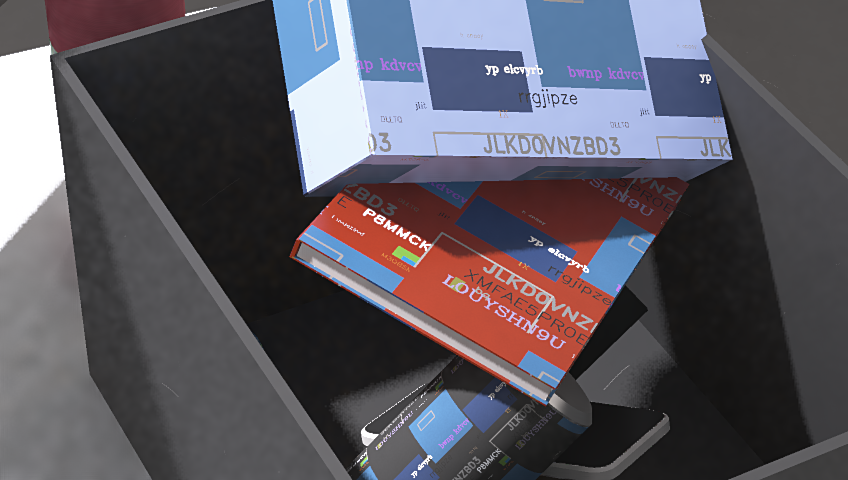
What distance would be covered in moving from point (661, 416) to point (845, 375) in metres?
0.093

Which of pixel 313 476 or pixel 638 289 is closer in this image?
pixel 313 476

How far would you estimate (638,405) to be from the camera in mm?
1238

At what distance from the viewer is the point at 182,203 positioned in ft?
3.959

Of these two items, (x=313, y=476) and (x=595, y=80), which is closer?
(x=313, y=476)

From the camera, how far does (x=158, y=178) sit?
1.188 m

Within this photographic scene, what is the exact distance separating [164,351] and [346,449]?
0.526ft

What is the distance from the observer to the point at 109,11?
1.197 m

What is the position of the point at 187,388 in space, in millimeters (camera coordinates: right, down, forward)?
(-112, 71, 1069)

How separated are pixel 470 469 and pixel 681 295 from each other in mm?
263

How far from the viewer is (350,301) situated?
4.265 feet

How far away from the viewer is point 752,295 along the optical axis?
1.160 metres

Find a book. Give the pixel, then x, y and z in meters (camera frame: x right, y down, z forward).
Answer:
(493, 262), at (0.032, 0.010, 1.031)

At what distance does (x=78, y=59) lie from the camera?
111.6 centimetres

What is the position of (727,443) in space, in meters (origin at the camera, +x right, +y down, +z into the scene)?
(0.164, 0.110, 1.216)

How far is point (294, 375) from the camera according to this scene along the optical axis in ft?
4.113

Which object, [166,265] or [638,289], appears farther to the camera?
[638,289]

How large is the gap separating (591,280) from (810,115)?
1.970m
